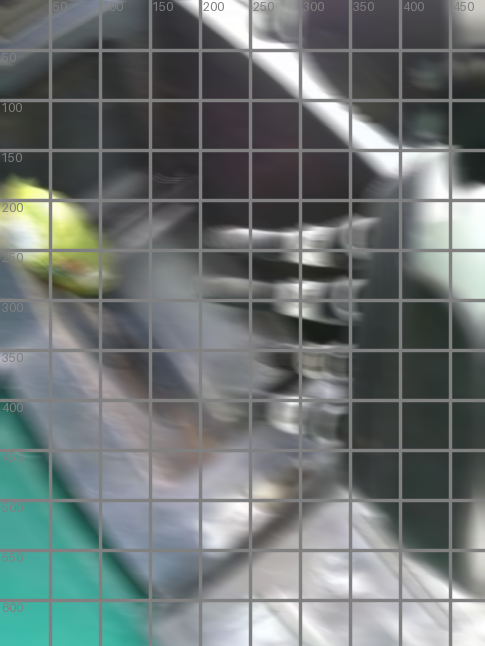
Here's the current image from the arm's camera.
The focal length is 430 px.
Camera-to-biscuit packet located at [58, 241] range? 10.7 inches
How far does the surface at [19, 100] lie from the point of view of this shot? 11.4 inches
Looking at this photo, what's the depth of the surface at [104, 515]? 6.8 inches
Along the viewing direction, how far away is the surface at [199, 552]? 6.7 inches
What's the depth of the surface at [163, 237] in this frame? 21.9 inches
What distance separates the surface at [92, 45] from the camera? 11.2 inches
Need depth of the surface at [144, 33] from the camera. 11.8 inches
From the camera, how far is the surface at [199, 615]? 5.8 inches
